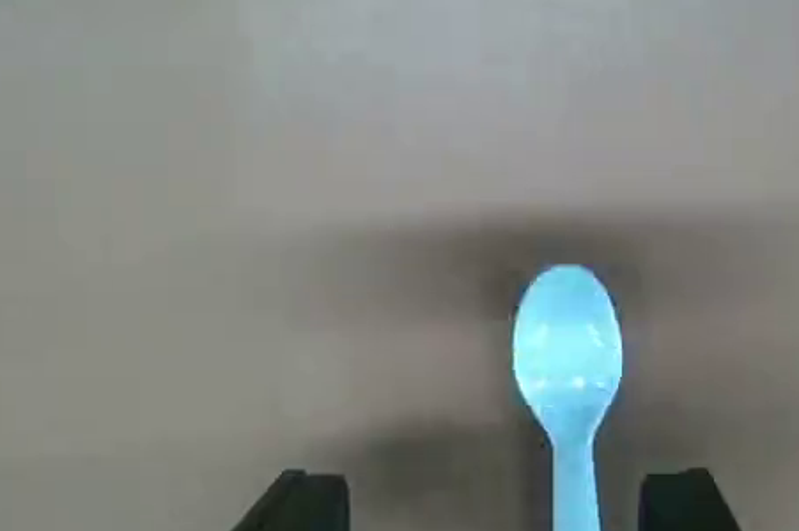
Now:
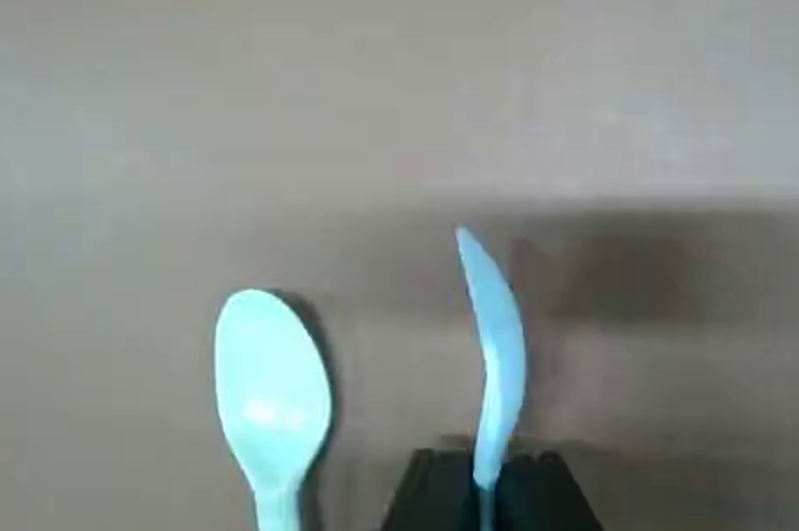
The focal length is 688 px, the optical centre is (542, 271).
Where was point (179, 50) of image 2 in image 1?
out of view
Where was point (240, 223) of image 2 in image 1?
out of view
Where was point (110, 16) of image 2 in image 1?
out of view
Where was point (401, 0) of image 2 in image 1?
out of view
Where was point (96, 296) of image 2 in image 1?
out of view
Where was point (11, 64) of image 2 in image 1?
out of view
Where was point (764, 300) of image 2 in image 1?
out of view
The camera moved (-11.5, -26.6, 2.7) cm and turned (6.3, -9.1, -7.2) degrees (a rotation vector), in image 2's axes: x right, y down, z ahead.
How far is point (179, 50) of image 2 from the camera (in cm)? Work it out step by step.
In image 1: out of view, so can't triangulate
Depth ≈ 18.6 cm
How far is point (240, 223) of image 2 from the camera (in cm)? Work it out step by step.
In image 1: out of view, so can't triangulate
Depth ≈ 18.7 cm
